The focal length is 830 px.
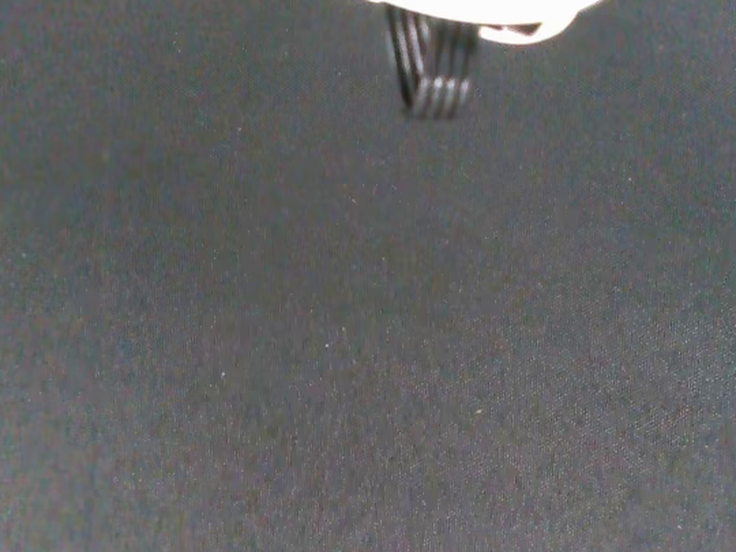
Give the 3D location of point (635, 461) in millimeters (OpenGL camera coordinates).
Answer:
(71, -49, -219)

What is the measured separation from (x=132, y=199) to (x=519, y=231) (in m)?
0.106

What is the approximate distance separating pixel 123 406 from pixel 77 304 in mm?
31

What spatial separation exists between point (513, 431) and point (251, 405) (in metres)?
0.071

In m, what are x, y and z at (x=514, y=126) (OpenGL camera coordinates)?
(0.039, 0.040, -0.221)

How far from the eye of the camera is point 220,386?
0.229 m

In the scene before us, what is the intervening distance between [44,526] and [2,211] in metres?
0.088

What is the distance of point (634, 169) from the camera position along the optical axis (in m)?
0.219

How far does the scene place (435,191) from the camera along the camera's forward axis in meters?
0.223

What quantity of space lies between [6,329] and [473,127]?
0.140 meters

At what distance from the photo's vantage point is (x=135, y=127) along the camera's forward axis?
0.230 metres

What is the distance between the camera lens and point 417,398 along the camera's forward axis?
224mm

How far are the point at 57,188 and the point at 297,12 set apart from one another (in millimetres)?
81

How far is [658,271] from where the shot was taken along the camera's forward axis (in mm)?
218

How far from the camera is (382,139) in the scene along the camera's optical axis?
224 millimetres

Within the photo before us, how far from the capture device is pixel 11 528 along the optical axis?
0.768 feet

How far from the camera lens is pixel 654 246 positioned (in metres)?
0.218

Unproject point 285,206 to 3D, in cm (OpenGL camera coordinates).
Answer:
(-2.2, 1.9, -22.7)
